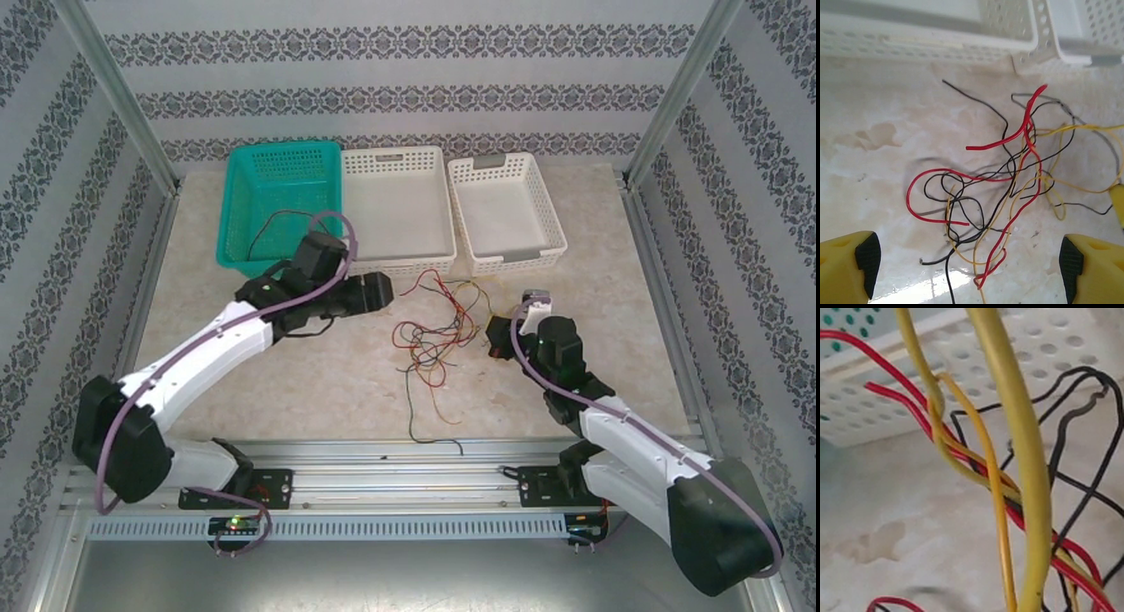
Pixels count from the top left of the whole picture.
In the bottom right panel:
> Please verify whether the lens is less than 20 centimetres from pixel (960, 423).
No
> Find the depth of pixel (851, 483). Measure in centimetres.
Maybe 38.8 centimetres.
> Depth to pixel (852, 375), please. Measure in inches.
The camera is 12.2 inches from pixel (852, 375).
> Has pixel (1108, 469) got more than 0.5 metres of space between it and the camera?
No
